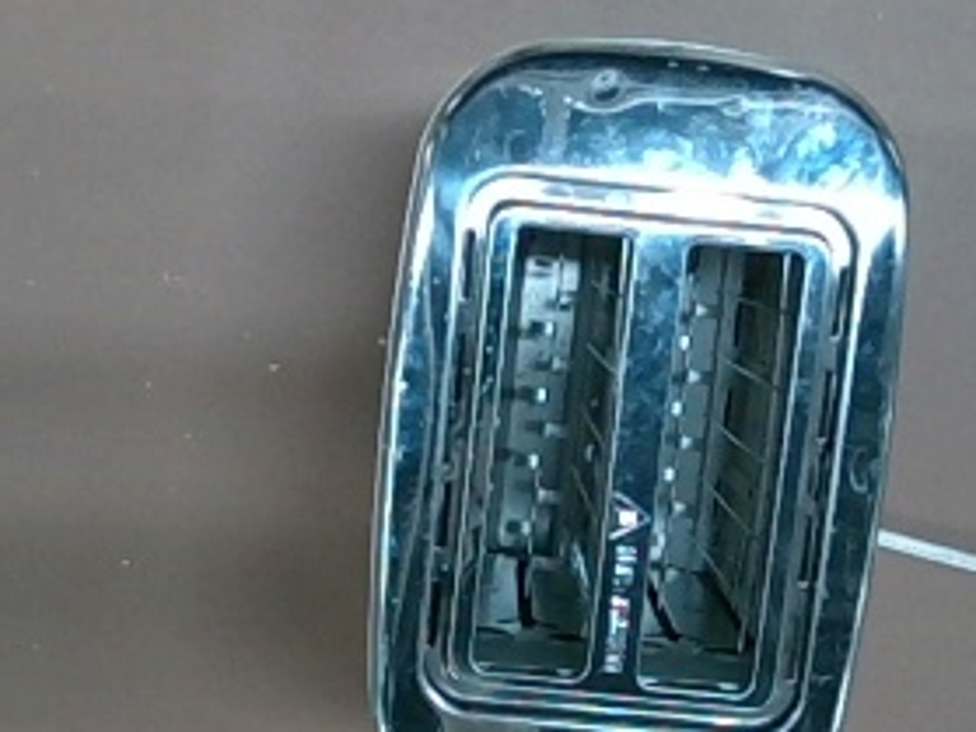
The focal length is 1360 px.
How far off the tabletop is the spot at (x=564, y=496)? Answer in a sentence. Measured up from the tabletop, the spot at (x=564, y=496) is at 9.5 centimeters.
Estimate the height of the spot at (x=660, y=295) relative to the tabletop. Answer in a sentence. The spot at (x=660, y=295) is 17.7 centimeters above the tabletop.
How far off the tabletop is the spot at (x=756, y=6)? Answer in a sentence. Measured up from the tabletop, the spot at (x=756, y=6) is at 0.0 centimeters.
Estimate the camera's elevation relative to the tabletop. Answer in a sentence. The camera is 58.4 centimeters above the tabletop.
